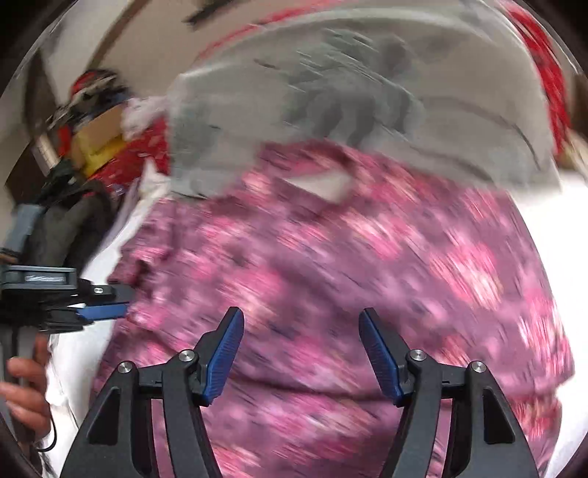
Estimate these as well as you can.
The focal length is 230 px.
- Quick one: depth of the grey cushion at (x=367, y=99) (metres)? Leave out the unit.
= 0.197
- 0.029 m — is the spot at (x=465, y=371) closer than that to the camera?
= No.
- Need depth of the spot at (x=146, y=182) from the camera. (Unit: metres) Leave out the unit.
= 0.561
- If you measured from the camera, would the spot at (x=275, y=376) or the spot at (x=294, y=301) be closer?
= spot at (x=275, y=376)
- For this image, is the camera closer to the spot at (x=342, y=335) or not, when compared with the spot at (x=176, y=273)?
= Yes.
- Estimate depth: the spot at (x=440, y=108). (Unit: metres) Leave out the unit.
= 0.168
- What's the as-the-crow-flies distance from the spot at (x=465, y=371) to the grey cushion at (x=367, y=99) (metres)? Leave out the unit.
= 0.251
